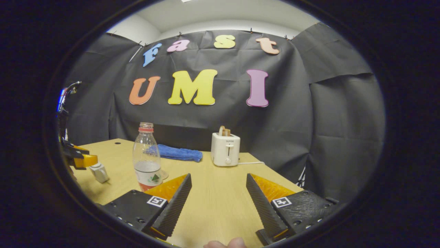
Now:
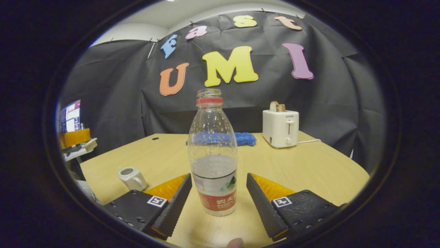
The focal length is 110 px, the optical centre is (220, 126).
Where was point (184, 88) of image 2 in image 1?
[150, 100]
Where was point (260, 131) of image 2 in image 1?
[209, 150]
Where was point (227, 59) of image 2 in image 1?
[192, 80]
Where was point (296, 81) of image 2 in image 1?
[249, 108]
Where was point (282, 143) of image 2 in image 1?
[222, 162]
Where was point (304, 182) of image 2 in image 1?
[230, 197]
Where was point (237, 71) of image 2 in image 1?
[198, 93]
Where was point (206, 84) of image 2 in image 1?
[169, 101]
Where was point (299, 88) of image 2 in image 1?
[251, 114]
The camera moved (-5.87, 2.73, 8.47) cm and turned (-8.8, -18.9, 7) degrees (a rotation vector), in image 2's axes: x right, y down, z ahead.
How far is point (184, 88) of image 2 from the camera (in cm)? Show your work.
In image 1: (150, 100)
Lens distortion: too large to triangulate
Estimated depth ≈ 71.8 cm
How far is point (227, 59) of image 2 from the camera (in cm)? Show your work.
In image 1: (192, 80)
Lens distortion: too large to triangulate
Estimated depth ≈ 58.7 cm
